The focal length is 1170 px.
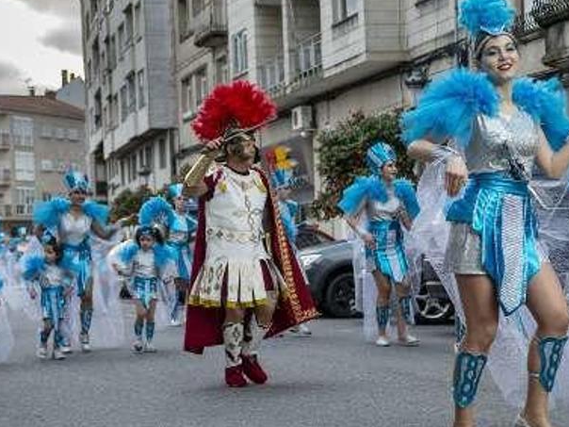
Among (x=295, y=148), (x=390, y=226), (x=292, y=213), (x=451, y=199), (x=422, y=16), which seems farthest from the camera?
(x=295, y=148)

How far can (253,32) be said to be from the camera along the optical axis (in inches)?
1385

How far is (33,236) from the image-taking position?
12.6 metres

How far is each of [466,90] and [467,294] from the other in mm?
991

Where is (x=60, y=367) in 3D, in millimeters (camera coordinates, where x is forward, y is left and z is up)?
(11007, 2105, -1445)

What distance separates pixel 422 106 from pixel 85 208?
7.11 metres

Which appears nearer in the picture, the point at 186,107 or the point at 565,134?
the point at 565,134

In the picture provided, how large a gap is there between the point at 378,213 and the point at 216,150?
354cm

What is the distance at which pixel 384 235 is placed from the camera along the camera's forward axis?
38.6 ft

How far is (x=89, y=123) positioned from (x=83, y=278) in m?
61.1

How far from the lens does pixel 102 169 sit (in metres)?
73.5

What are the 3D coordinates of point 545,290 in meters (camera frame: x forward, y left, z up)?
(5.53, -1.24, -0.37)

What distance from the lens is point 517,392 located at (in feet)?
19.6

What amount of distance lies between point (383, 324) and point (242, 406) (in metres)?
4.25

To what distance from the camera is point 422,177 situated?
6141 millimetres

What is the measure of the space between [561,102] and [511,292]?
1.16 meters

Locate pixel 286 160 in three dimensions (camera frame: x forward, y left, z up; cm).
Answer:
(1107, -2, 50)

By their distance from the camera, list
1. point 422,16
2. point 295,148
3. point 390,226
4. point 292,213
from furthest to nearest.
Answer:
point 295,148
point 422,16
point 292,213
point 390,226

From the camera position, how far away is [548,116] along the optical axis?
5978 mm

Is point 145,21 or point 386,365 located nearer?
point 386,365

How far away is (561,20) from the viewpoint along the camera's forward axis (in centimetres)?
1902

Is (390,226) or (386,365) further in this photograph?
(390,226)

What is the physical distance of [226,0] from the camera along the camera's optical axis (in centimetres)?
3827
